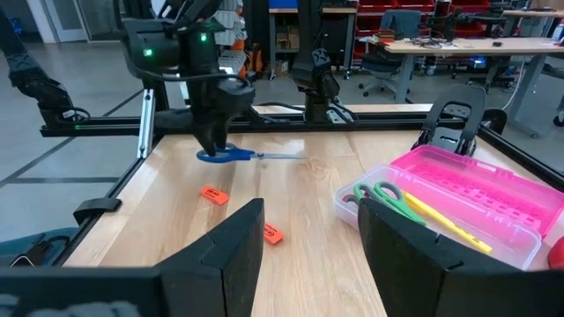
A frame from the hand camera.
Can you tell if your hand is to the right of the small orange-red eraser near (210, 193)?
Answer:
Yep.
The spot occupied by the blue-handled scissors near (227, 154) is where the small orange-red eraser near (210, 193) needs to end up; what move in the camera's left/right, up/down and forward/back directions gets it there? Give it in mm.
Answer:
17 millimeters to the right / 63 millimeters up / 60 millimeters forward.
